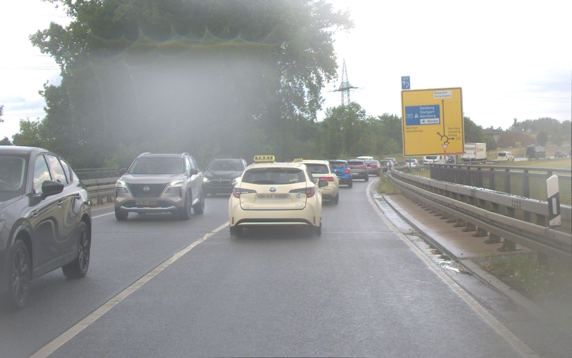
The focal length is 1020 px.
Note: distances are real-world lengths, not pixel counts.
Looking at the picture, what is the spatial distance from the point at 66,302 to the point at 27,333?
6.26 feet

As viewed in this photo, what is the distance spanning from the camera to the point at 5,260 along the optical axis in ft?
34.1

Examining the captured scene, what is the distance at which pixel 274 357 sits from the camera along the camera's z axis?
7.92 m

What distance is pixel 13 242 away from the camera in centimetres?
1040

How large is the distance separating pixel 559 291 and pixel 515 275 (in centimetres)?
201

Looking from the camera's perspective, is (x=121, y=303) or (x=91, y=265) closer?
(x=121, y=303)

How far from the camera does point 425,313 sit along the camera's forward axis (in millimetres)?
10160

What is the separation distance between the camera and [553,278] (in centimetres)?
1184

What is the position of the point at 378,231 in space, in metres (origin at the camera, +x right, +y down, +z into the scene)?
(1.94, 1.14, 20.89)

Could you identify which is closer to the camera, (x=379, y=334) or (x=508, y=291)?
(x=379, y=334)

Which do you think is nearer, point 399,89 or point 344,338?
point 344,338

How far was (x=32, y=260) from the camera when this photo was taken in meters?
10.4

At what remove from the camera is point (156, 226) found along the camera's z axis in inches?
909

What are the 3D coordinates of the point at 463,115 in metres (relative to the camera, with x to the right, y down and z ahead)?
(12.04, -4.01, 68.36)

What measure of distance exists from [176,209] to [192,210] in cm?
45

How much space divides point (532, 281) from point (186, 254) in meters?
6.07

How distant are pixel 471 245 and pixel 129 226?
9115 millimetres

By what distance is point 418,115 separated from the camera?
6882 centimetres

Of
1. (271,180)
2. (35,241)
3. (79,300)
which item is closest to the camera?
(35,241)

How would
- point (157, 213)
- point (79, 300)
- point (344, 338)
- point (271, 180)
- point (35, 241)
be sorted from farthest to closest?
1. point (157, 213)
2. point (271, 180)
3. point (79, 300)
4. point (35, 241)
5. point (344, 338)

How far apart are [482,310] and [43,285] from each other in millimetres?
4581

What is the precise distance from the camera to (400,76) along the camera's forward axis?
68.7 metres

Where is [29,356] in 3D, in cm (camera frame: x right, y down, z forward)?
(-199, 141, 800)
